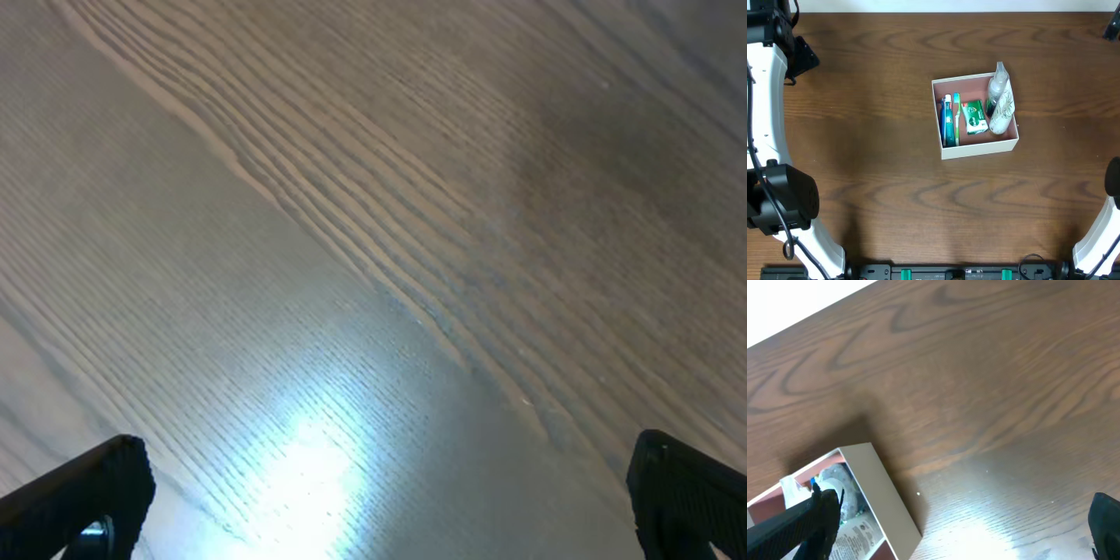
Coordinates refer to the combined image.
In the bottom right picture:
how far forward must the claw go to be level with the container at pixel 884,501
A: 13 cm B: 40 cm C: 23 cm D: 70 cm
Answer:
C: 23 cm
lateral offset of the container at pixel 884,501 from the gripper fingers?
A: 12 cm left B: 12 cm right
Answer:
A: 12 cm left
